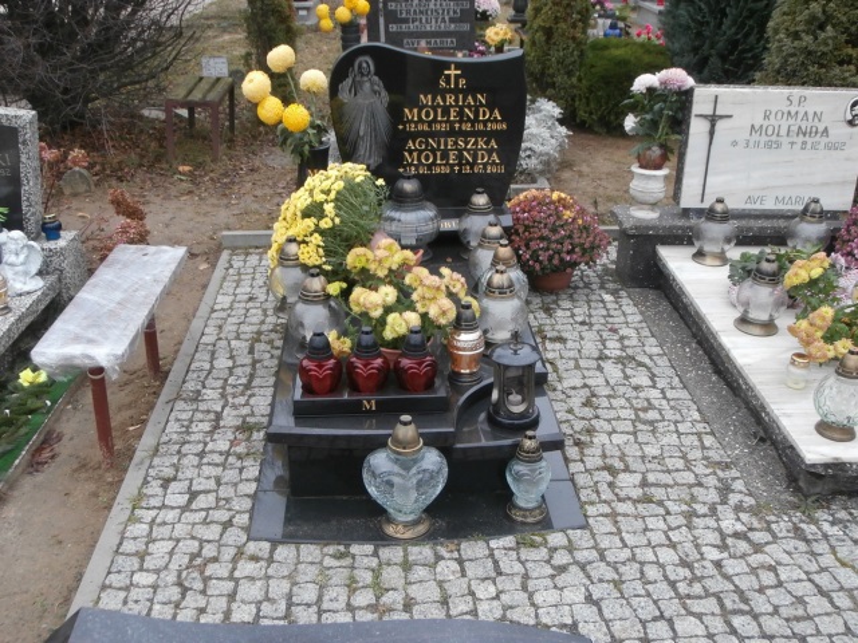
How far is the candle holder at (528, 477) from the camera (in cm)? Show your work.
Endpoints: (528, 431), (528, 523)
Actual size ≈ 26.2 cm
Apparent size = 523 - 431 = 92 px
Focal length ≈ 940 px
Distance from the camera = focal length · actual size / apparent size = 940 · 26.2 / 92 = 267.7 cm
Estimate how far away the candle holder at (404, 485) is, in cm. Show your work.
Endpoints: (404, 414), (404, 540)
Actual size ≈ 33.2 cm
Apparent size = 540 - 414 = 126 px
Distance from the camera = focal length · actual size / apparent size = 940 · 33.2 / 126 = 247.7 cm
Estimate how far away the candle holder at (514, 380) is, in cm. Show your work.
Endpoints: (514, 331), (513, 428)
Actual size ≈ 27.3 cm
Apparent size = √((514 - 513)² + (428 - 331)²) = 97 px
Distance from the camera = focal length · actual size / apparent size = 940 · 27.3 / 97 = 264.6 cm
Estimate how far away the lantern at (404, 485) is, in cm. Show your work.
Endpoints: (404, 415), (404, 540)
Actual size ≈ 33.1 cm
Apparent size = 540 - 415 = 125 px
Distance from the camera = focal length · actual size / apparent size = 940 · 33.1 / 125 = 248.9 cm
